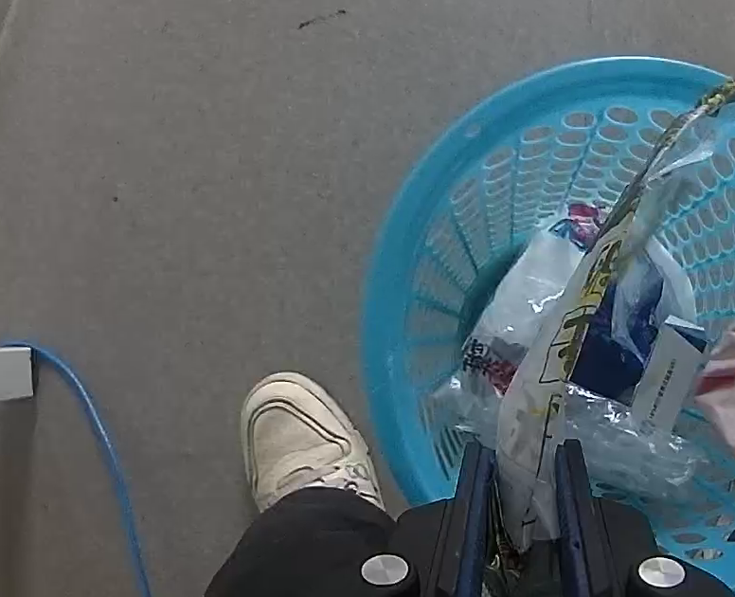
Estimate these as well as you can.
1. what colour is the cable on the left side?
the cable on the left is blue.
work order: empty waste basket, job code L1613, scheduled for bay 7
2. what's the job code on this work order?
the job code is L1613.
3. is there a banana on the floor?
no, there's no banana on the floor.
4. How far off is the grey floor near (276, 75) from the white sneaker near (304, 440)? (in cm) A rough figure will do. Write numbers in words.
thirty-three centimetres
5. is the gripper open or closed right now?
closed on a plastic wrapper
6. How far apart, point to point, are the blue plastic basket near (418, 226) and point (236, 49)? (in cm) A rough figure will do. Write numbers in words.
thirty-eight centimetres
